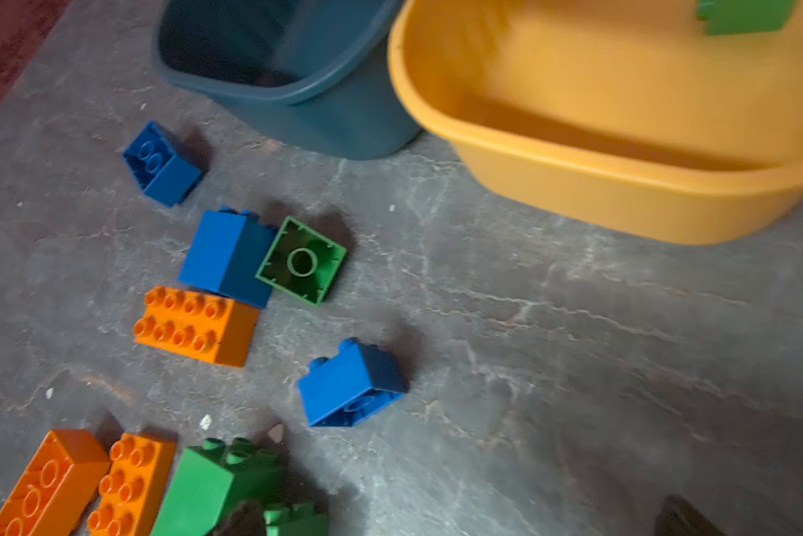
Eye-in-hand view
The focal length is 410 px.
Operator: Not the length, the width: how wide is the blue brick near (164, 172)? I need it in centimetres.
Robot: It measures about 3.7 cm.
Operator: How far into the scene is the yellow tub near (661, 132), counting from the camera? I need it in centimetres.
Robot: Depth: 17.6 cm.
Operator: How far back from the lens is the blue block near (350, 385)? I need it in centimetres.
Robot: Roughly 16.2 cm from the viewpoint.
